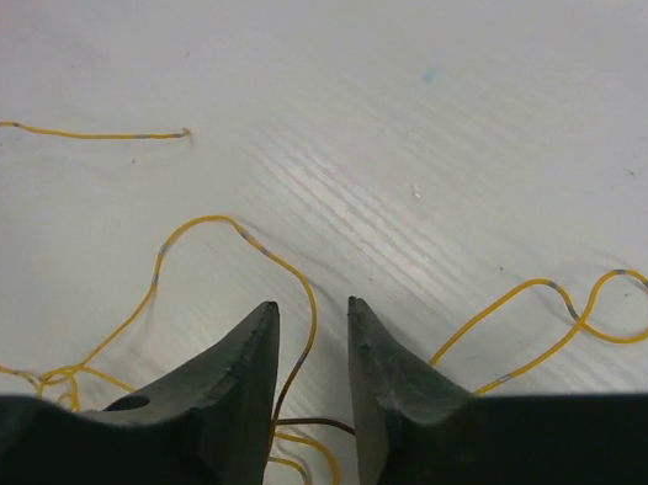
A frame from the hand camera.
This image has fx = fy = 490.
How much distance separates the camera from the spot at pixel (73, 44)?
The spot at pixel (73, 44) sits about 228 mm away.
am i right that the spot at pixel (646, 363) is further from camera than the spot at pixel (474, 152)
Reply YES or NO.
NO.
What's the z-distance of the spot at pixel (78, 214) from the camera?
Somewhere near 208 mm.
